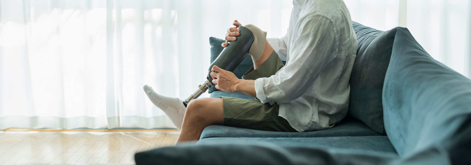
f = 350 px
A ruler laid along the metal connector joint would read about 0.2 m.
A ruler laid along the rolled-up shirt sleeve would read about 0.4 m.
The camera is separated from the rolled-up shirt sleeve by 1.4 m.
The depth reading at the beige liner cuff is 1.9 m.
